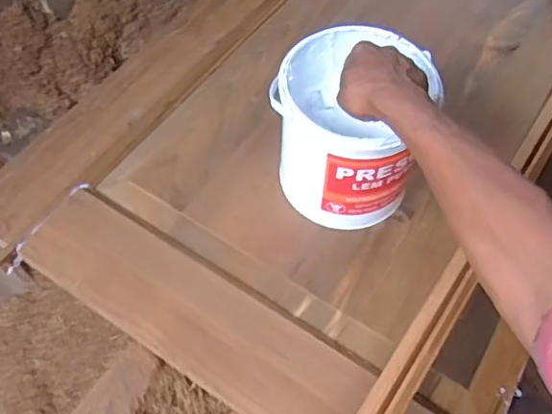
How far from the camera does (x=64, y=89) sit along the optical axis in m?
1.215

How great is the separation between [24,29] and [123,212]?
57.9 cm

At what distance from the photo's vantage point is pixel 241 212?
0.780 meters

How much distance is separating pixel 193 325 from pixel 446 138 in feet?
1.214

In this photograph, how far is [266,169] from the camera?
808 millimetres

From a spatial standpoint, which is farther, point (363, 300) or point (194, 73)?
point (194, 73)

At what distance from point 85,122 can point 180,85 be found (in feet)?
0.478

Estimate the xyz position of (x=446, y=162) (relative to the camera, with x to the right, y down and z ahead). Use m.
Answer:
(0.139, -0.036, 0.469)

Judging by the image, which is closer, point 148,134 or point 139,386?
point 139,386

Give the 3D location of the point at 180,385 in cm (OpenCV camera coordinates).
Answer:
(-10.9, 20.5, 70.6)

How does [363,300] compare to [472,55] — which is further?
[472,55]

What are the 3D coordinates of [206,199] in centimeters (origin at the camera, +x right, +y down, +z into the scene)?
(-9.1, -1.2, 78.9)

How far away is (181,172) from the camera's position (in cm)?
80.8

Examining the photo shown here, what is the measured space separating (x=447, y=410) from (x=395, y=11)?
24.67 inches

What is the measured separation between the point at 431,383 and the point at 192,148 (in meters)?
0.434

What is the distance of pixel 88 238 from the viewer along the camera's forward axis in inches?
29.26

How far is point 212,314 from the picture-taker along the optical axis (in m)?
0.694

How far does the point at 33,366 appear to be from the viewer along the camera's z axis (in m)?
1.268

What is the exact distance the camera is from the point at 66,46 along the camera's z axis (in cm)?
120.5

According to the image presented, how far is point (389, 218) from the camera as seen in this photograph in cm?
78.1

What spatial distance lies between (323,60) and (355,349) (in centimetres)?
34.9
